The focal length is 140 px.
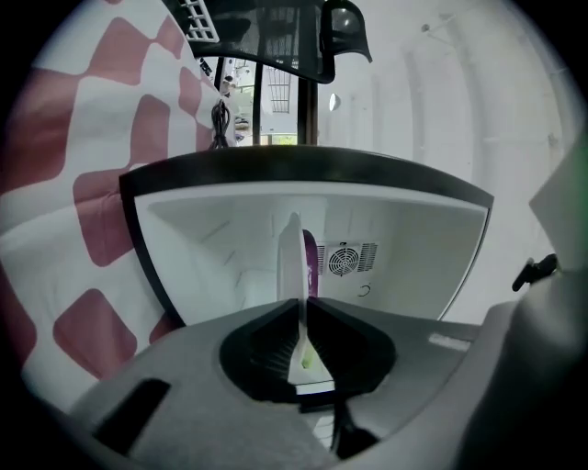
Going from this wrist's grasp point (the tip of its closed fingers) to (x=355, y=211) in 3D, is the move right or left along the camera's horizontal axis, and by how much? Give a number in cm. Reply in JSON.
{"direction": "right", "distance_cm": 12.7}

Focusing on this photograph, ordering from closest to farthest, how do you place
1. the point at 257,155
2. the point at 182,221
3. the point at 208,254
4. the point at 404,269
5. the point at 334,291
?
the point at 257,155 → the point at 182,221 → the point at 208,254 → the point at 404,269 → the point at 334,291

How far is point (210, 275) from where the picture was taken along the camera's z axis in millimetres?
183

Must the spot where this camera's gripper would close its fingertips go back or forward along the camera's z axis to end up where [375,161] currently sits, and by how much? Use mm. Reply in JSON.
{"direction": "back", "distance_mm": 26}

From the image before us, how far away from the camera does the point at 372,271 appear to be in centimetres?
37.1

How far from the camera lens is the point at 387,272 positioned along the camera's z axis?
33.7cm

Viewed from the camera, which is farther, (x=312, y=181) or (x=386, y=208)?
(x=386, y=208)

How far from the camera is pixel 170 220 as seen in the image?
112 millimetres

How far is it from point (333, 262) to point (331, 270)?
0.076 feet

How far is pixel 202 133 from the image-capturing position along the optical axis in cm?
21.8

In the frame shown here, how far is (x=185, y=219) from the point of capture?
13.9cm

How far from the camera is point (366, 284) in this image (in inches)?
15.24

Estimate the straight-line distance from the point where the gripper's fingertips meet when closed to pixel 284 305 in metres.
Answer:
0.02

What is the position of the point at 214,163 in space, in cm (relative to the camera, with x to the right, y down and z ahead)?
(-5.1, -4.4, 7.5)

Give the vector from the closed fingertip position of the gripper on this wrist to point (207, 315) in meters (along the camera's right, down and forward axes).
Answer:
(-0.136, 0.065, 0.053)

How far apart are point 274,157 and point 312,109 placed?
554mm

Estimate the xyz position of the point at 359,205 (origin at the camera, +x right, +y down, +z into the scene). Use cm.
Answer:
(14.5, -6.5, 29.7)

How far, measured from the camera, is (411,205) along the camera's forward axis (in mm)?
253

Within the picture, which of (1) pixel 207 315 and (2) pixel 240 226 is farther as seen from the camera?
(2) pixel 240 226

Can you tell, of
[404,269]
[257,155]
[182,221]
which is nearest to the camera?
[257,155]

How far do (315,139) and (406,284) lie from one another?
568 millimetres

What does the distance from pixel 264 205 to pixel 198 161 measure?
0.21 m

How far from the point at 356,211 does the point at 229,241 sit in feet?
0.91

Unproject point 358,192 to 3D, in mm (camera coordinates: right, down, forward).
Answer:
(43, -29, 88)

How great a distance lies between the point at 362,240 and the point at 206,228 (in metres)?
0.33

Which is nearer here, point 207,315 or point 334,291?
point 207,315

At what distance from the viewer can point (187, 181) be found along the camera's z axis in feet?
0.25
